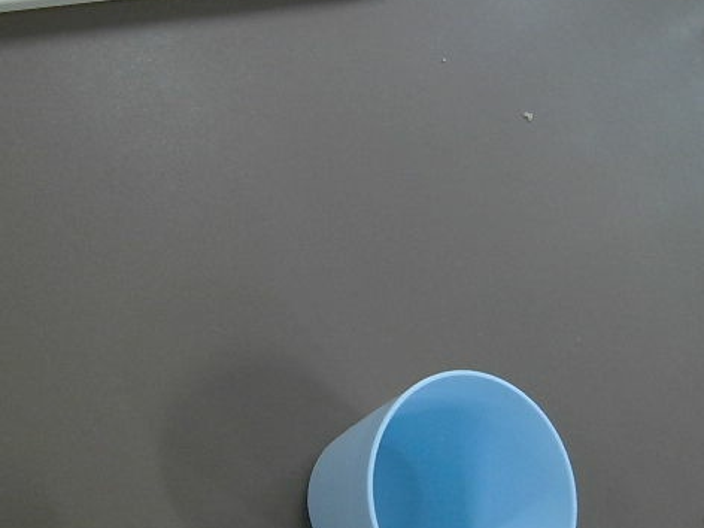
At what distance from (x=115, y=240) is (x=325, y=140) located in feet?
0.376

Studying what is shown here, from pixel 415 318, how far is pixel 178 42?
0.171 m

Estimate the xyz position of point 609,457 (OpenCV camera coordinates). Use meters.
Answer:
(0.128, 0.096, 0.347)

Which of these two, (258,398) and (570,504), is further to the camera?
(258,398)

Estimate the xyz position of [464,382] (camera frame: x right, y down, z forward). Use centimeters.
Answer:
(3.8, 4.0, 23.6)

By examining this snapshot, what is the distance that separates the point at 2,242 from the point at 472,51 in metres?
0.272

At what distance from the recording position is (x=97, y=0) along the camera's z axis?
1.024 ft

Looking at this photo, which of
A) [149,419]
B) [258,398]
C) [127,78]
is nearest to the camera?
[149,419]

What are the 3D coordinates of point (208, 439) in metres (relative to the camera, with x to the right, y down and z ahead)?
(-0.057, 0.069, 0.270)

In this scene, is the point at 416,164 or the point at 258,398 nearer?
the point at 258,398

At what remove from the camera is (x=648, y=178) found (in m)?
0.429

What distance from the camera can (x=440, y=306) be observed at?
33.6 cm

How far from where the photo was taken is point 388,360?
31.5cm

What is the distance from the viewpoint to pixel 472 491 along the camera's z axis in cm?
27.3

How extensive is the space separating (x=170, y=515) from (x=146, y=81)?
187 millimetres

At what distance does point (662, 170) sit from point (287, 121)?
246 mm

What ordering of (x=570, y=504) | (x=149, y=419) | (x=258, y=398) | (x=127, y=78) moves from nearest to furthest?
(x=570, y=504) < (x=149, y=419) < (x=258, y=398) < (x=127, y=78)

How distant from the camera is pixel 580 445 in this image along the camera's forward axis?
1.122 ft

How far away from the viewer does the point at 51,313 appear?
26.2 cm

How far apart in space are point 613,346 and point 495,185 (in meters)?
0.106

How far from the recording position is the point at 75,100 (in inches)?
11.63

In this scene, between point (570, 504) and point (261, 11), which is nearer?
point (570, 504)

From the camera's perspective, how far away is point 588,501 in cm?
33.3
